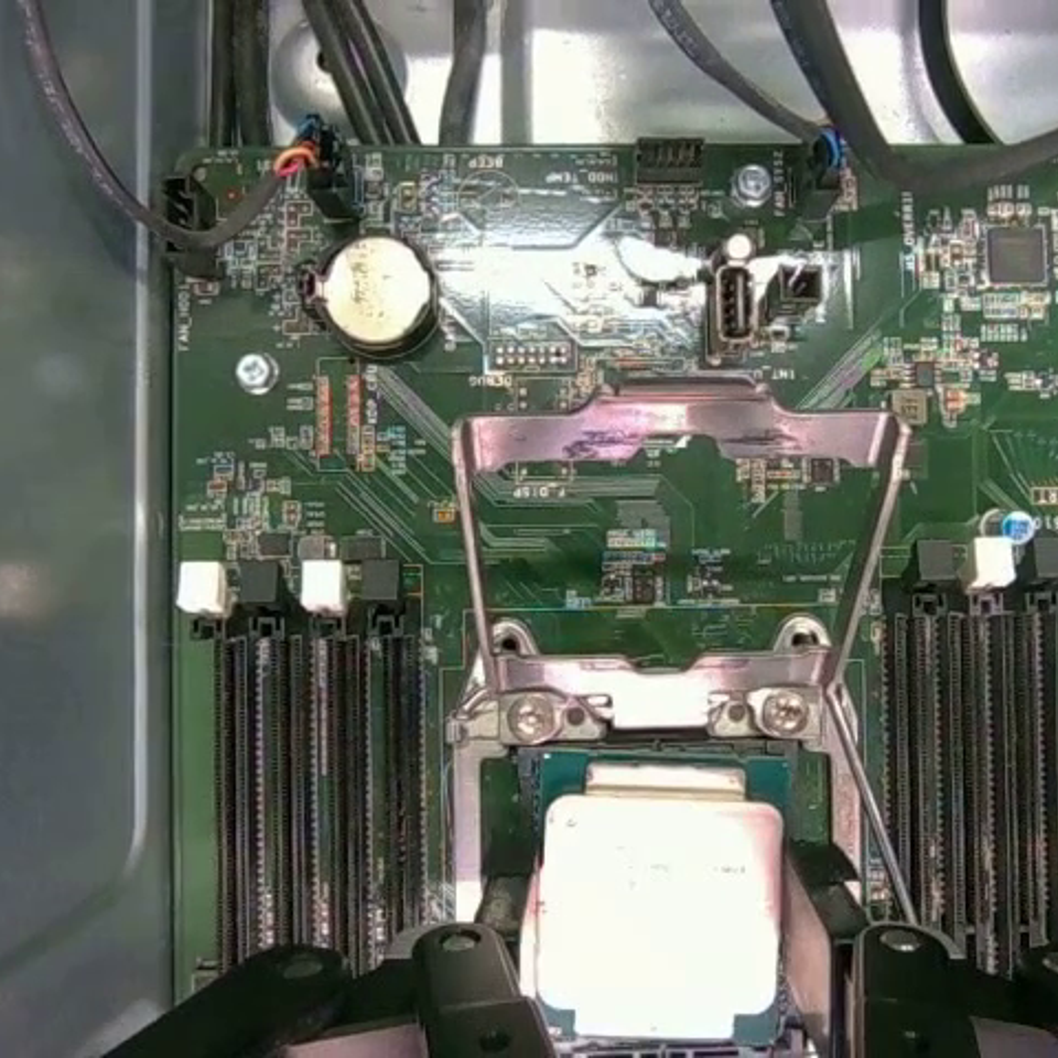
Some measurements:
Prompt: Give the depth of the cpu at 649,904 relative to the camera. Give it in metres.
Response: 0.152 metres

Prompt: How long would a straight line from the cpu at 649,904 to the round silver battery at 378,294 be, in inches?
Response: 4.7 inches

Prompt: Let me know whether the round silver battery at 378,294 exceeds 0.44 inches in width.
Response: yes

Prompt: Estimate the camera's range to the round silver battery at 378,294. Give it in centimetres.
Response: 16.1 centimetres

